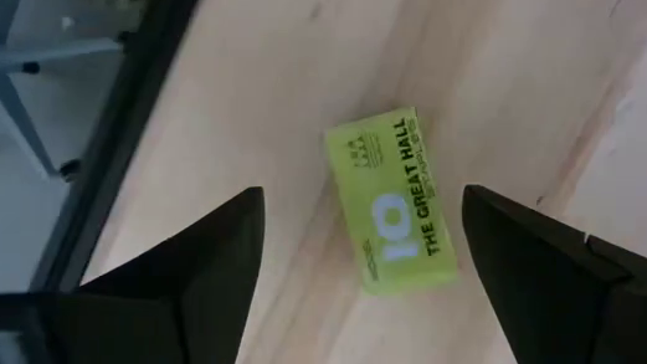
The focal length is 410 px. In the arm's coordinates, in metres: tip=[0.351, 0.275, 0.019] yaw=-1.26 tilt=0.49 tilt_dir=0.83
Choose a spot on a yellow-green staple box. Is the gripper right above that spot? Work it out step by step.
Yellow-green staple box: at (393, 203)
Where the gripper would land: (379, 207)
Error right in the image ≈ 0.004 m
Error up in the image ≈ 0.002 m
Image right, in the arm's axes = (cos(yaw), sin(yaw)) = (cos(-1.26), sin(-1.26)) = (0.306, -0.952)
Image up, in the arm's axes = (-sin(yaw), cos(yaw)) = (0.952, 0.306)
Move = error right × image right + error up × image up = 0.004 × (0.306, -0.952) + 0.002 × (0.952, 0.306) = (0.003, -0.003) m
Target = tip + move = (0.351, 0.275) + (0.003, -0.003) = (0.354, 0.272) m
Distance to move = √(0.003² + (-0.003)²) = 0.004 m
Lined up (within 0.02 m)? 0.004 < 0.02, so yes
